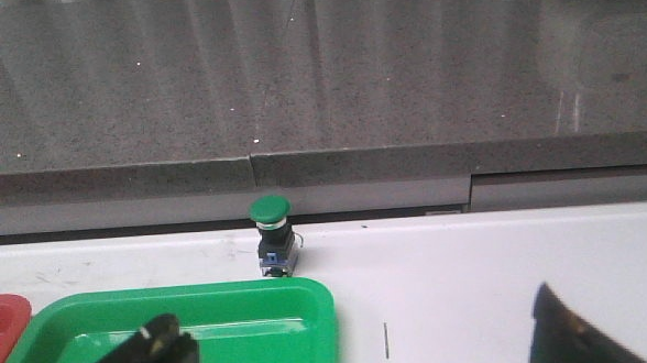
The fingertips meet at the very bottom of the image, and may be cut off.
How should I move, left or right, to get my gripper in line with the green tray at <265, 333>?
Left, no doubt.
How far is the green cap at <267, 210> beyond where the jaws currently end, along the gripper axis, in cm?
Something like 36.3 centimetres.
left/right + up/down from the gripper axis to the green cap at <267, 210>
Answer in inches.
To line the gripper up with the green cap at <267, 210> in its own frame, it should move 3.1 inches to the left and 4.4 inches down.
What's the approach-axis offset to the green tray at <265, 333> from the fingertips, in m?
Approximately 0.298 metres.
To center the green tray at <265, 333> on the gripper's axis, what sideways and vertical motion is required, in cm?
Move the gripper 7.7 centimetres to the left and 20.0 centimetres down.
